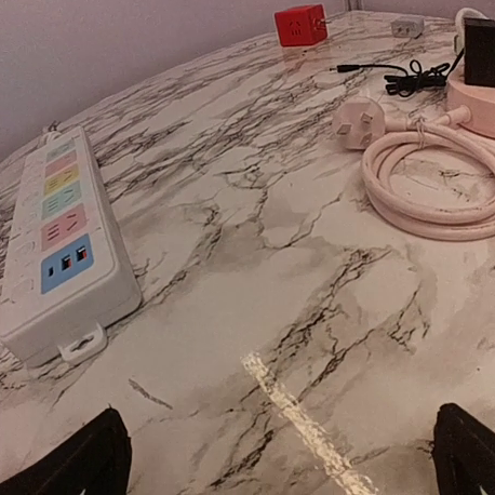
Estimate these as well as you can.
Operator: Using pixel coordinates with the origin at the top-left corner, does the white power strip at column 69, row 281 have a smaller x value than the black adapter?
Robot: yes
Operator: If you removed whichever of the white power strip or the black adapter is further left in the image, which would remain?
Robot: the black adapter
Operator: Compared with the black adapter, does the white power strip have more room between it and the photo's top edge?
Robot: yes
